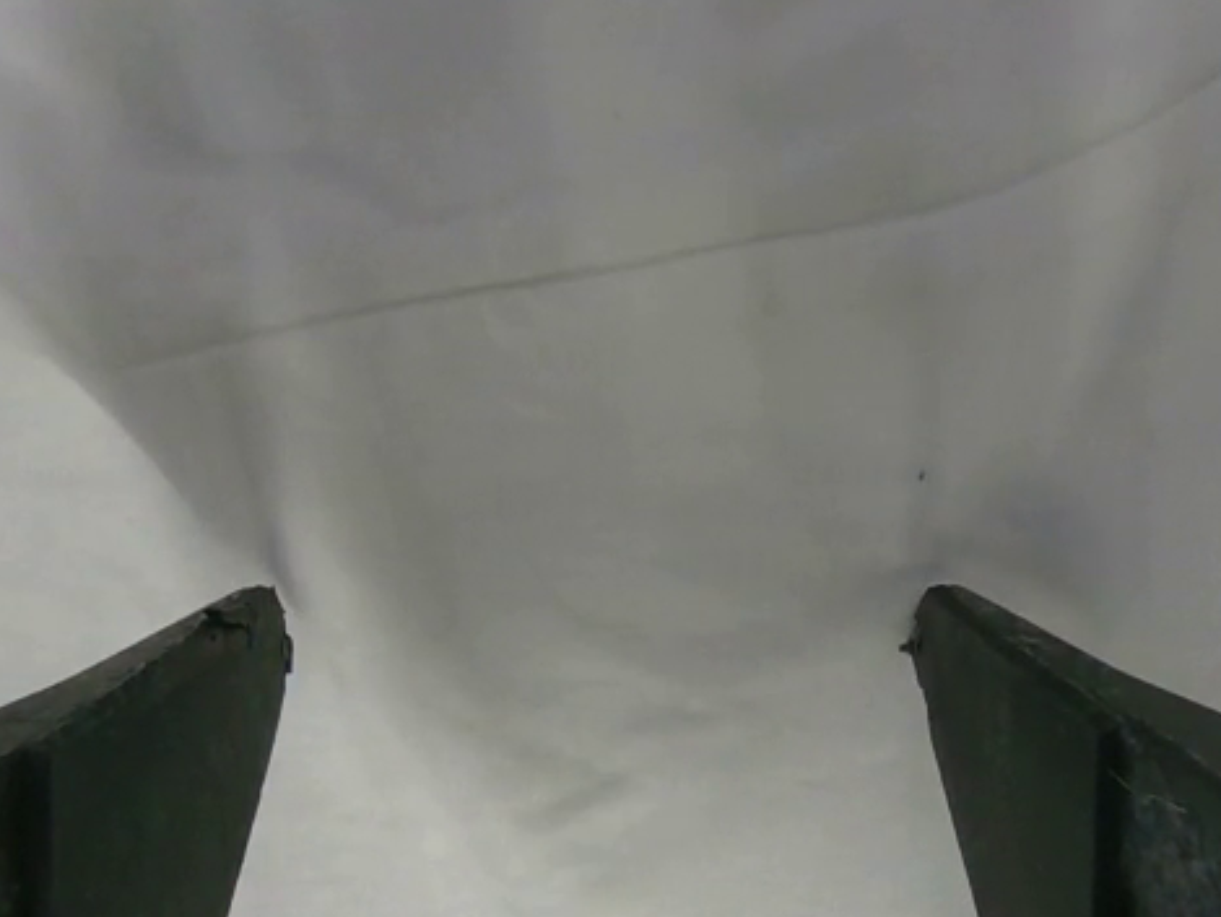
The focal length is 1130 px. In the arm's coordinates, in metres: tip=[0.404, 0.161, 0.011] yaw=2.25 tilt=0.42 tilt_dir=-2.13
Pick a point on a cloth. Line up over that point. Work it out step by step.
Cloth: at (611, 442)
Going straight down, the gripper lands at: (618, 548)
Gap right in the image ≈ -0.001 m
Gap up in the image ≈ 0.016 m
Image right, in the arm's axes = (cos(yaw), sin(yaw)) = (cos(2.25), sin(2.25)) = (-0.628, 0.778)
Image up, in the arm's axes = (-sin(yaw), cos(yaw)) = (-0.778, -0.628)
Move = gap right * image right + gap up * image up = -0.001 * (-0.628, 0.778) + 0.016 * (-0.778, -0.628) = (-0.012, -0.011) m
Goal = tip + move = (0.404, 0.161) + (-0.012, -0.011) = (0.392, 0.150) m
Length of the move = sqrt((-0.012)^2 + (-0.011)^2) = 0.016 m
Lined up before the move (within 0.02 m)? 0.016 < 0.02, so yes
